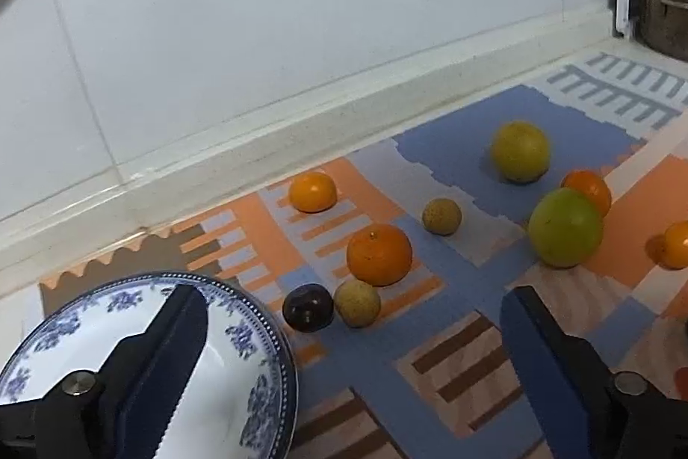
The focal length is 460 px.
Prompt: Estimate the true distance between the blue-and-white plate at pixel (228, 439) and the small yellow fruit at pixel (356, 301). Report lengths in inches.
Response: Just about 4.1 inches.

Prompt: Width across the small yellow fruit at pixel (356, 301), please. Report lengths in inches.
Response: The small yellow fruit at pixel (356, 301): about 1.0 inches.

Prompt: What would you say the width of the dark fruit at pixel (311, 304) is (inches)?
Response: It measures about 1.2 inches.

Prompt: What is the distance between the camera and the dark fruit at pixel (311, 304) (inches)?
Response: Looks like 10.0 inches.

